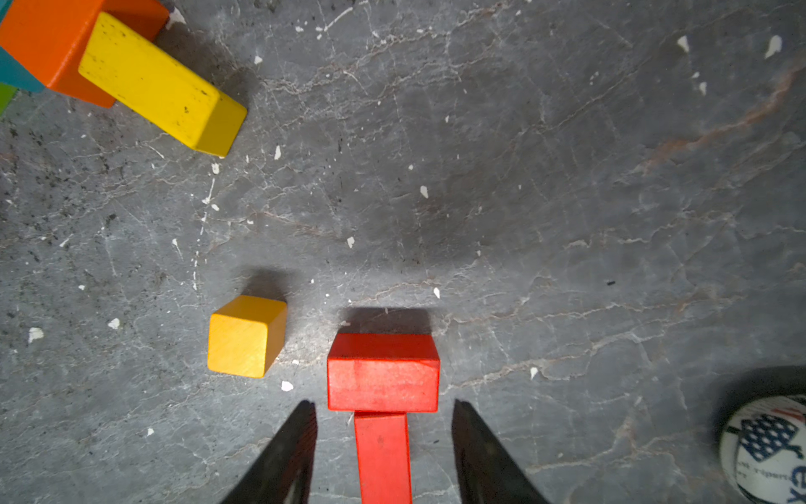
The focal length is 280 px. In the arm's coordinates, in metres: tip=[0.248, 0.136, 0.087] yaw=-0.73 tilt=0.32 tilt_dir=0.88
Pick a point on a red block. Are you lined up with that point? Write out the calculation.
Red block: at (382, 368)
Spot straight below the gripper: (394, 320)
Error right in the image ≈ -0.006 m
Error up in the image ≈ -0.013 m
Image right, in the arm's axes = (cos(yaw), sin(yaw)) = (cos(-0.73), sin(-0.73)) = (0.745, -0.667)
Image up, in the arm's axes = (-sin(yaw), cos(yaw)) = (0.667, 0.745)
Move = error right × image right + error up × image up = -0.006 × (0.745, -0.667) + (-0.013) × (0.667, 0.745) = (-0.013, -0.006) m
Goal = tip + move = (0.248, 0.136) + (-0.013, -0.006) = (0.235, 0.130) m
Distance to move = √((-0.013)² + (-0.006)²) = 0.014 m
Lined up (within 0.02 m)? 0.014 < 0.02, so yes
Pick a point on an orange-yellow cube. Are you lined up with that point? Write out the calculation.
Orange-yellow cube: at (247, 326)
Spot straight below the gripper: (394, 320)
Error right in the image ≈ -0.075 m
Error up in the image ≈ 0.008 m, after correcting for the viewing angle (in raw pixels, the point is below the landing spot)
Image right, in the arm's axes = (cos(yaw), sin(yaw)) = (cos(-0.73), sin(-0.73)) = (0.745, -0.667)
Image up, in the arm's axes = (-sin(yaw), cos(yaw)) = (0.667, 0.745)
Move = error right × image right + error up × image up = -0.075 × (0.745, -0.667) + 0.008 × (0.667, 0.745) = (-0.051, 0.056) m
Goal = tip + move = (0.248, 0.136) + (-0.051, 0.056) = (0.197, 0.192) m
Distance to move = √((-0.051)² + 0.056²) = 0.076 m
Lined up (within 0.02 m)? 0.076 ≥ 0.02, so no
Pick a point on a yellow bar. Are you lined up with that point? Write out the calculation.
Yellow bar: at (124, 64)
Spot straight below the gripper: (394, 320)
Error right in the image ≈ -0.120 m
Error up in the image ≈ 0.122 m
Image right, in the arm's axes = (cos(yaw), sin(yaw)) = (cos(-0.73), sin(-0.73)) = (0.745, -0.667)
Image up, in the arm's axes = (-sin(yaw), cos(yaw)) = (0.667, 0.745)
Move = error right × image right + error up × image up = -0.120 × (0.745, -0.667) + 0.122 × (0.667, 0.745) = (-0.008, 0.171) m
Goal = tip + move = (0.248, 0.136) + (-0.008, 0.171) = (0.240, 0.307) m
Distance to move = √((-0.008)² + 0.171²) = 0.171 m
Lined up (within 0.02 m)? 0.171 ≥ 0.02, so no
